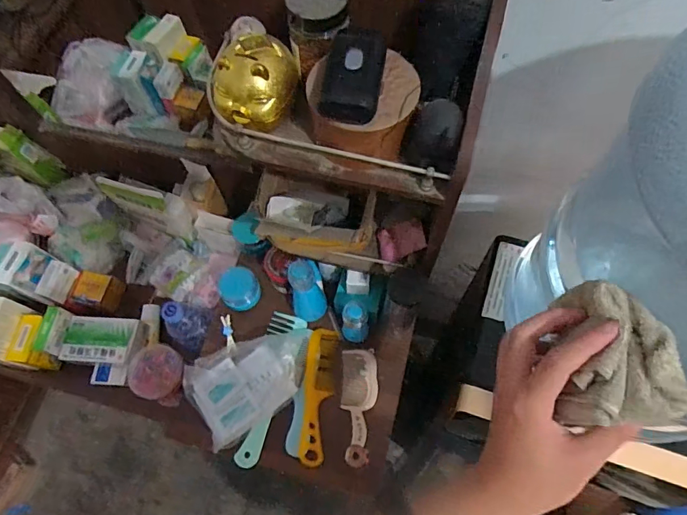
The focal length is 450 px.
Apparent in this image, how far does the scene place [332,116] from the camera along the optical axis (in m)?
0.396

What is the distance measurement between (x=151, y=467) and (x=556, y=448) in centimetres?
141.9

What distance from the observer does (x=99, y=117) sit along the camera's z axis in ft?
3.364

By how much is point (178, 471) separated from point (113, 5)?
4.874 feet

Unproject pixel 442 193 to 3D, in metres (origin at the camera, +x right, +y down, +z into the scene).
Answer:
(0.096, -0.062, 0.437)

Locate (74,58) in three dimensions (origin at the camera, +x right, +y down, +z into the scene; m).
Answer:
(-0.596, -0.441, 0.994)

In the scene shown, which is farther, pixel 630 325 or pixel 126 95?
pixel 126 95

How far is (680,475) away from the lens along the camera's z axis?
533 millimetres

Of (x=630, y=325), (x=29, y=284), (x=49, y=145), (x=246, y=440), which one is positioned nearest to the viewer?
(x=630, y=325)

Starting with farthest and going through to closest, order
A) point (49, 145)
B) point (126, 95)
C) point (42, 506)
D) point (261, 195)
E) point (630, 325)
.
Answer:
point (42, 506) > point (126, 95) > point (49, 145) > point (261, 195) > point (630, 325)

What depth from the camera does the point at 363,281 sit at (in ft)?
2.184

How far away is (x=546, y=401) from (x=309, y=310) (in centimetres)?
43.0

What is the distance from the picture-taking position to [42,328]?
31.62 inches

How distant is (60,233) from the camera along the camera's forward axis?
93.4 centimetres

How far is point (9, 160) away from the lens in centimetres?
85.6

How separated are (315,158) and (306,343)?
1.187ft

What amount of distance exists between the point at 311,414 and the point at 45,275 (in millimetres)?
539

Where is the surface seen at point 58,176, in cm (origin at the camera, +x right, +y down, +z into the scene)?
(-59.5, -17.0, 93.7)

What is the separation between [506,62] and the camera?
0.490 m

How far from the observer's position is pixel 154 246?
2.978 feet

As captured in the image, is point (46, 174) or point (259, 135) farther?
point (46, 174)

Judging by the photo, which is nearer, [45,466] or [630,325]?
[630,325]

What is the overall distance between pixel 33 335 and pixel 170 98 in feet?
1.912
